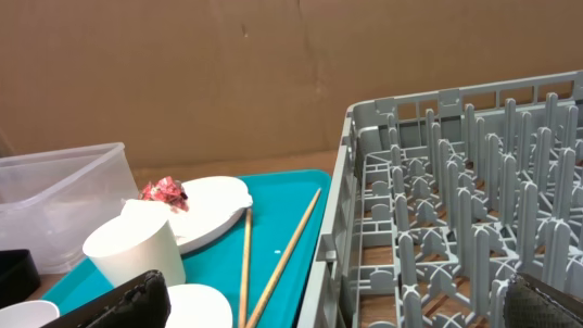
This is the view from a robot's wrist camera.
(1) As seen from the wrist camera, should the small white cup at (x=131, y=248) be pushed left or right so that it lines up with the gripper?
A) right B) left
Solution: A
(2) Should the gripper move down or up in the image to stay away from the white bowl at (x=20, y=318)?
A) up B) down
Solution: A
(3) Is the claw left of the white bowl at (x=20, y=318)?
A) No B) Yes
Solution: A
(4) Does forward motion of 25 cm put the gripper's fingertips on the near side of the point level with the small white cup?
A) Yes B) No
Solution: B
